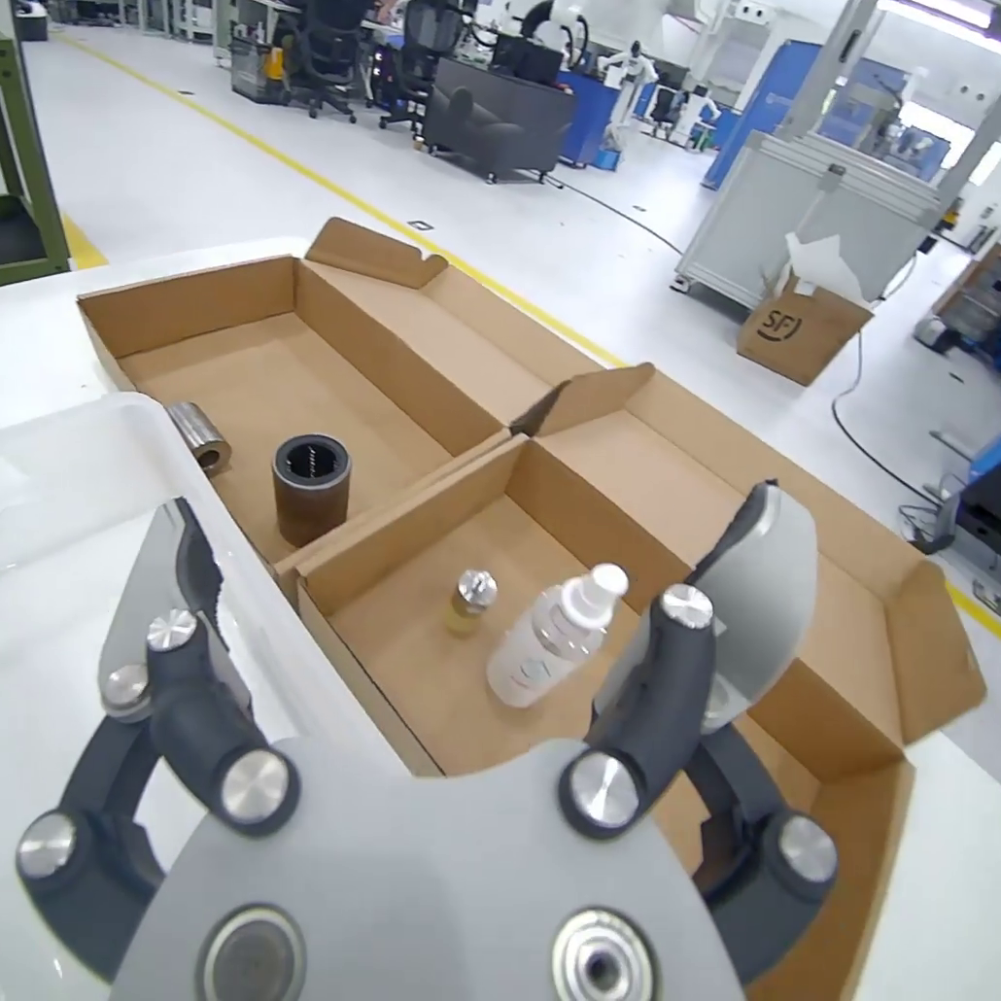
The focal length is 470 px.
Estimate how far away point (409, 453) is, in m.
0.42
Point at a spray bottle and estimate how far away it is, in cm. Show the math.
Position in the image: (556, 634)
Edge pixels: (531, 605), (586, 661)
Apparent size = √((586 − 531)² + (661 − 605)²) = 78 px
Physical size ≈ 3.9 cm
Distance from the camera = focal length × physical size / apparent size = 470 × 3.9 / 78 = 23.5 cm
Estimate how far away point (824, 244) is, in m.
1.70
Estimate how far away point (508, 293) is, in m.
1.99
